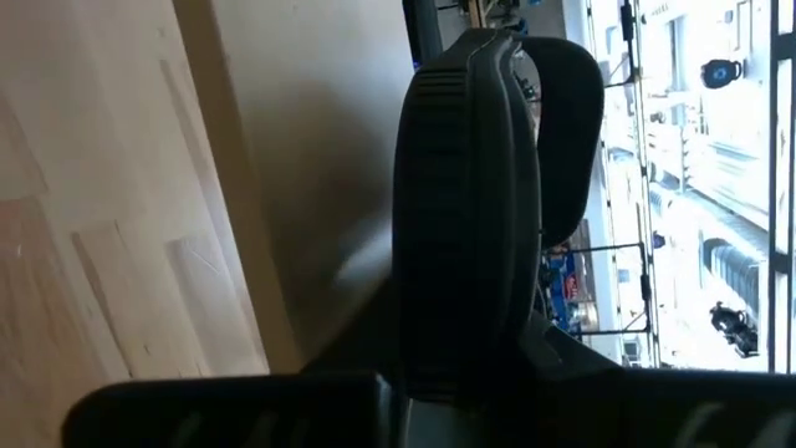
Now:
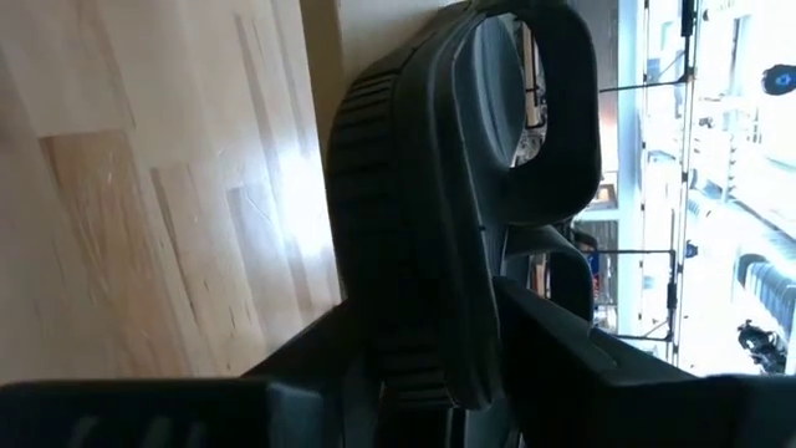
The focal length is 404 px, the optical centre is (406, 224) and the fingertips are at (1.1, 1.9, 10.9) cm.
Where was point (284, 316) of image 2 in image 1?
[241, 368]
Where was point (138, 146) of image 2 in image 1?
[53, 212]
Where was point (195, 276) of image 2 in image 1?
[133, 341]
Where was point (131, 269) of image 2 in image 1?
[52, 346]
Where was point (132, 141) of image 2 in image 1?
[45, 207]
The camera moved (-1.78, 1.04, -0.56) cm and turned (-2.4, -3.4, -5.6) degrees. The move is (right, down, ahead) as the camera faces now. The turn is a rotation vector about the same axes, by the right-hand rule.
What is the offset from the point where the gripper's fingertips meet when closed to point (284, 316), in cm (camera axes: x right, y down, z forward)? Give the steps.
Same point in image 1: (241, 368)
Lens distortion: small
Corrected for the turn = (241, 368) rotated by (2.4, 3.4, 5.6) degrees = (258, 331)
Shift in x = 258 - 284 = -26 px
Pixels from centre = 258 - 406 = -148 px
Depth = (focal length * move right - pixels from centre * move ahead) / shift = (404 * (-1.78) - (-148) * (-0.56)) / (-26) = (-719.12 - 82.88) / (-26) = -802 / (-26) = 30.8 cm
Right of the camera = (x - centre x) * depth / focal length = (284 - 406) * 30.8 / 404 = -9.3 cm
Down from the camera = (y - centre y) * depth / focal length = (316 - 224) * 30.8 / 404 = 7.0 cm
From the fingertips = (right, down, depth) - fingertips = (-9.3, 7.0, 30.8) - (1.1, 1.9, 10.9) = (-10.4, 5.1, 19.9) cm
Is that point where the fingertips would close? no
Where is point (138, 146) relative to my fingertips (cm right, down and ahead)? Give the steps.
Same point in image 1: (53, 212)
Lens distortion: small
Corrected for the turn = (53, 212) rotated by (2.4, 3.4, 5.6) degrees = (95, 164)
Shift in x = 95 - 138 = -43 px
Pixels from centre = 95 - 406 = -311 px
Depth = (focal length * move right - pixels from centre * move ahead) / shift = (404 * (-1.78) - (-311) * (-0.56)) / (-43) = (-719.12 - 174.16) / (-43) = -893.28 / (-43) = 20.8 cm
Right of the camera ≈ -14.0 cm
Down from the camera ≈ -4.1 cm
From the fingertips = (right, down, depth) - fingertips = (-14.0, -4.1, 20.8) - (1.1, 1.9, 10.9) = (-15.1, -6.0, 9.9) cm
Is that point where the fingertips would close? no
